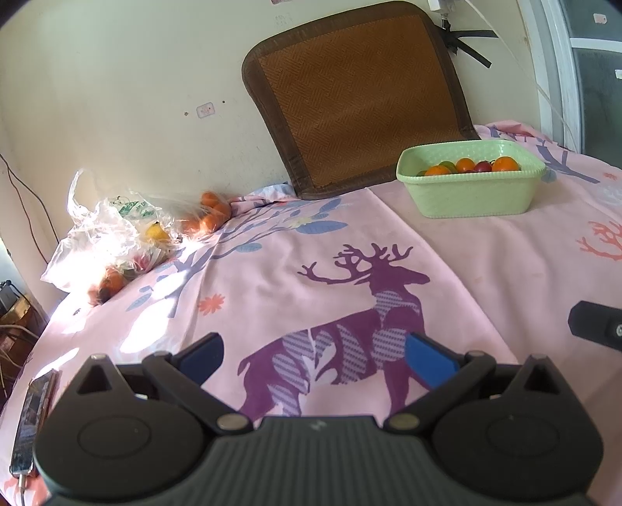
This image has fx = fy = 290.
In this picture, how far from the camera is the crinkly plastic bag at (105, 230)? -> 39.6cm
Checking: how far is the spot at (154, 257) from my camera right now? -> 41.6cm
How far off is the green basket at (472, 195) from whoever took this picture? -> 25.5cm
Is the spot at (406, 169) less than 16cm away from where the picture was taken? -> No
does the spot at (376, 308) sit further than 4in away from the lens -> Yes
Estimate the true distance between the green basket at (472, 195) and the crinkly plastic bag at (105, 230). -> 53.9cm
